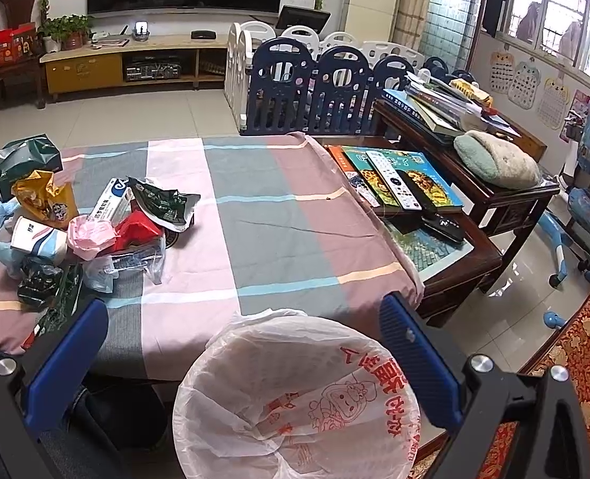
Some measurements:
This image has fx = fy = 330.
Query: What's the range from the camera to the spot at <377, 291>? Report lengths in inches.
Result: approximately 19.6 inches
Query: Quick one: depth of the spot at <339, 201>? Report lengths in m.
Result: approximately 0.652 metres
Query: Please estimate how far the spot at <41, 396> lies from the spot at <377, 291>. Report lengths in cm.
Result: approximately 48.2 centimetres
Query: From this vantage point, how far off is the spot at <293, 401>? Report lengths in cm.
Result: approximately 47.4 centimetres
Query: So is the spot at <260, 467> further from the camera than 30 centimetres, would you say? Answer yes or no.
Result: yes
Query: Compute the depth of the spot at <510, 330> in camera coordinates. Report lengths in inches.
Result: approximately 42.6 inches
